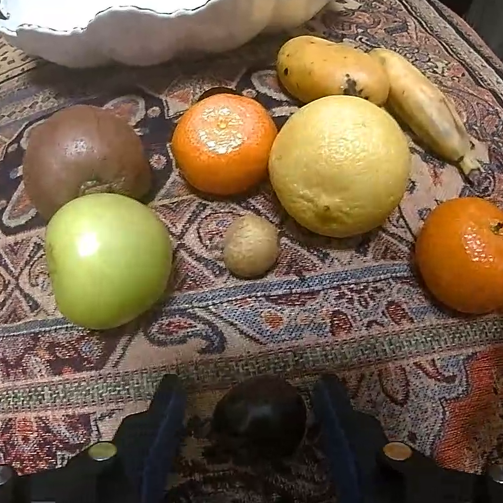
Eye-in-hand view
### Width across the dark round fruit seen at (257, 421), please. Use meters. Reply in plain English.
roughly 0.029 m

### distance camera the small brown fruit seen at (84, 150)
Use meters. Reply in plain English.
Its depth is about 0.121 m.

### Which of these two is further from the camera: the white bowl, the dark round fruit seen at (257, 421)? Reply in plain English.
The white bowl is more distant.

